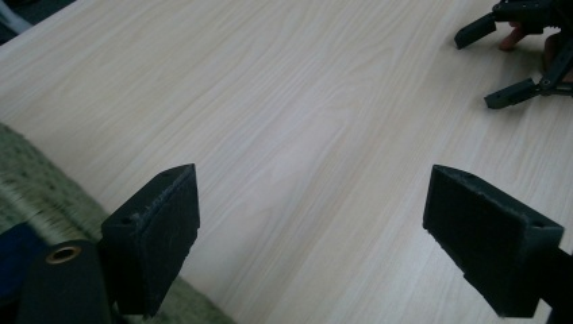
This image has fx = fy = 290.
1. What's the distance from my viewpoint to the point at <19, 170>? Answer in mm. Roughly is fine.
~161 mm
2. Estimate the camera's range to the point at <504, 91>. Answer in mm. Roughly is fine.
~285 mm
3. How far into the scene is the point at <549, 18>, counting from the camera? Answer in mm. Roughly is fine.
~287 mm
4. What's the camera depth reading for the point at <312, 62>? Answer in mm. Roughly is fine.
~332 mm
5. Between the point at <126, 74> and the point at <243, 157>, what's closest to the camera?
the point at <243, 157>
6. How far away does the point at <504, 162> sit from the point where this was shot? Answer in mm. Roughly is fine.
~282 mm
